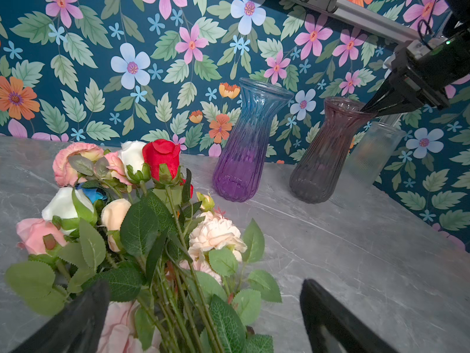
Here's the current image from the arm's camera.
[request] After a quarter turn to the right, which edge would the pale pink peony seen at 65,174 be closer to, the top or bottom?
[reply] top
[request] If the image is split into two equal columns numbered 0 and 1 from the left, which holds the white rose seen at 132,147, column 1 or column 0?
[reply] column 0
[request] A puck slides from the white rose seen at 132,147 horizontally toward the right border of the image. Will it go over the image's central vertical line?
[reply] yes
